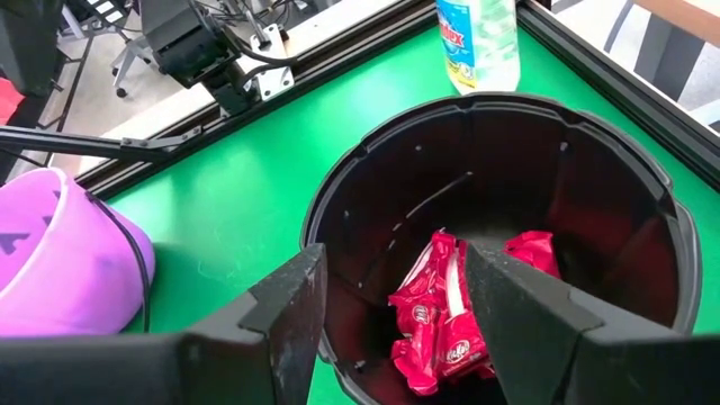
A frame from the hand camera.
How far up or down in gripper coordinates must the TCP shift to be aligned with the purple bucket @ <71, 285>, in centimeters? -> 12.9 cm down.
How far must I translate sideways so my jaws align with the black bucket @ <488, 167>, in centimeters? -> 7.8 cm to the right.
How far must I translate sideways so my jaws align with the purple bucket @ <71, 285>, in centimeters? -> 26.8 cm to the left.
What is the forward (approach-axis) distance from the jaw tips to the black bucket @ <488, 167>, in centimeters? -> 14.8 cm.
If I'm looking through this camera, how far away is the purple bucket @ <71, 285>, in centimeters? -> 32.3 cm.
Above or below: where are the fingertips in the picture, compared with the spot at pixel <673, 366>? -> Above.
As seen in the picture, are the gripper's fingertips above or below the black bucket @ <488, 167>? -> Below.
